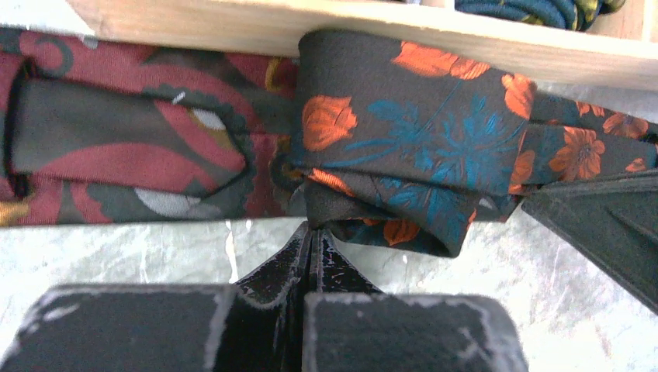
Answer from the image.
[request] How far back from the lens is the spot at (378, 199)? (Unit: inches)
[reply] 4.2 inches
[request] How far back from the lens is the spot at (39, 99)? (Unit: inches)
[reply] 4.1 inches
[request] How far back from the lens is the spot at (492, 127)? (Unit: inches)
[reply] 4.3 inches
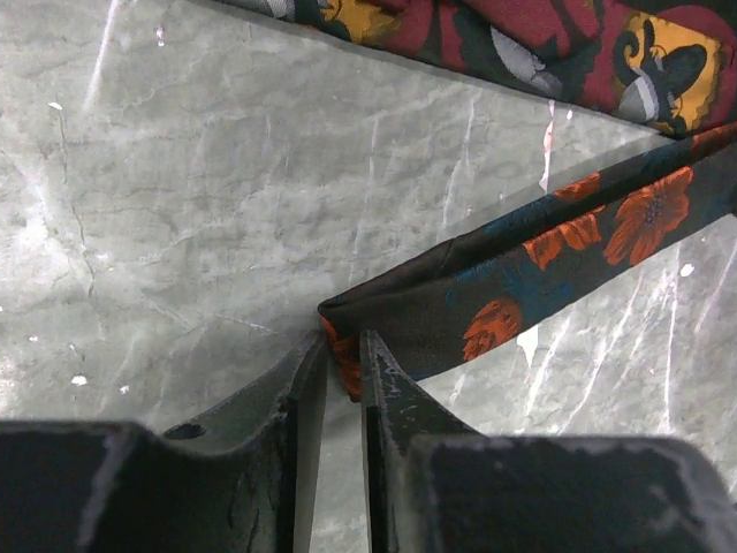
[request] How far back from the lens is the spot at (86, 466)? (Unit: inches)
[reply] 1.3 inches
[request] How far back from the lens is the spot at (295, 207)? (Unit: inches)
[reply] 5.6 inches
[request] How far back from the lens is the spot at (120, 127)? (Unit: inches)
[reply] 4.7 inches
